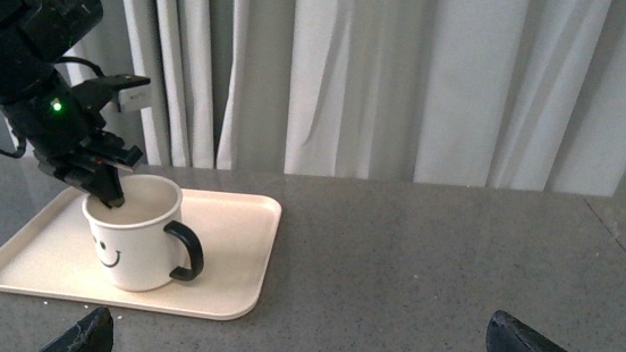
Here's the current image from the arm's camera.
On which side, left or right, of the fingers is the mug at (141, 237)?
left
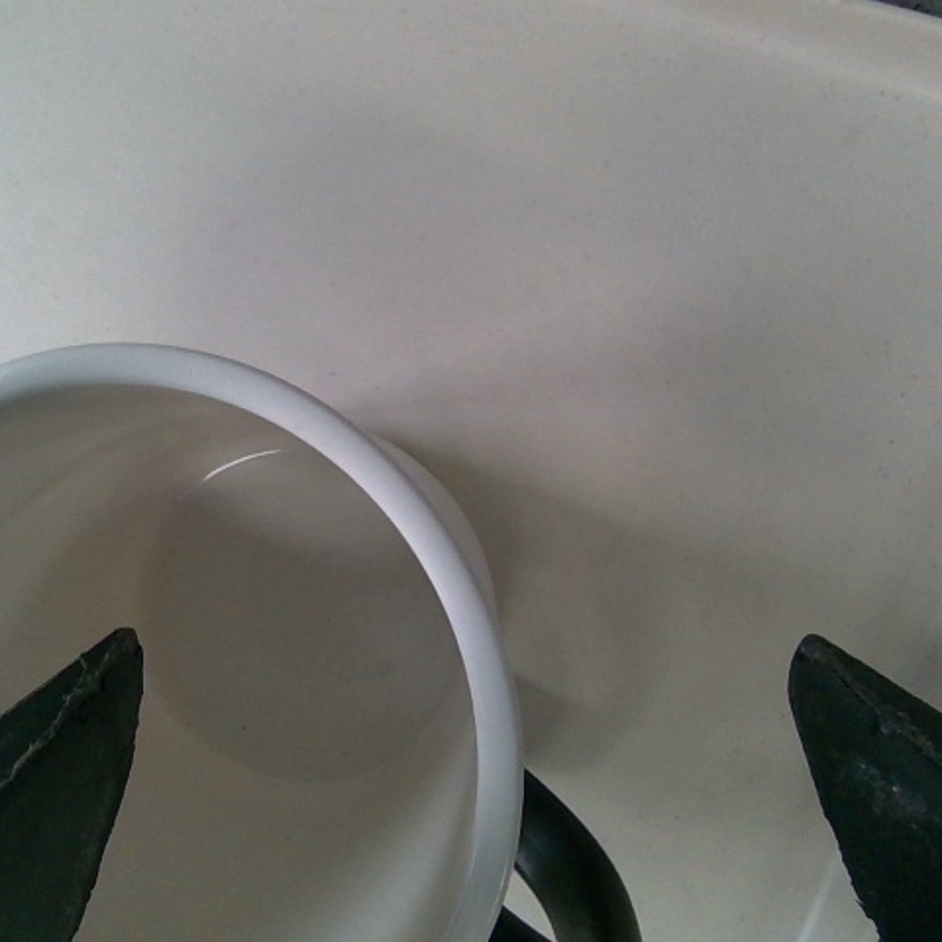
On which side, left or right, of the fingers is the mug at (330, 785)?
left
